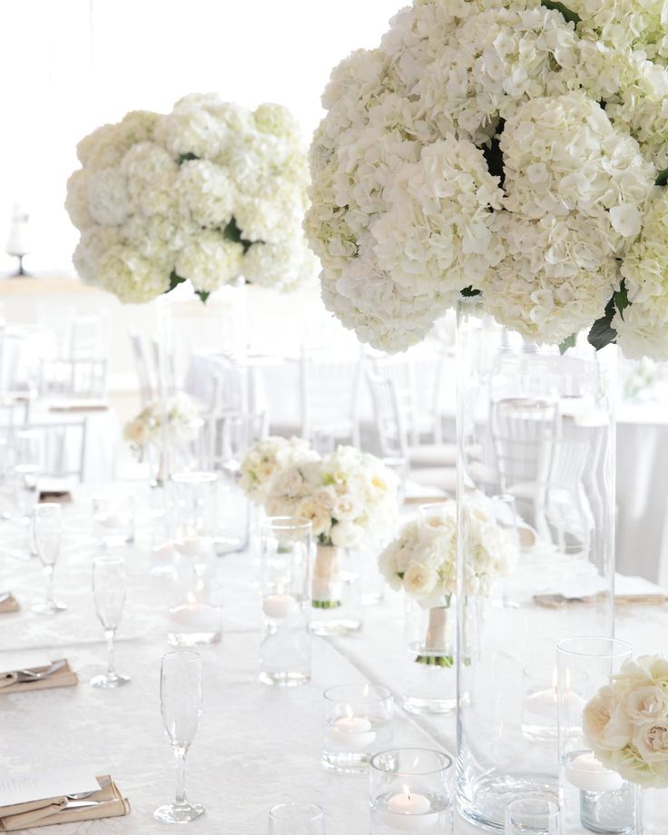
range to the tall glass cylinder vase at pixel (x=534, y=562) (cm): 221
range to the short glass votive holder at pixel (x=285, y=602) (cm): 279
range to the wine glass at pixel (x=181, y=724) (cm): 227
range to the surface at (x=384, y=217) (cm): 209
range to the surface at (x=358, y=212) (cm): 216
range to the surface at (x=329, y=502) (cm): 298
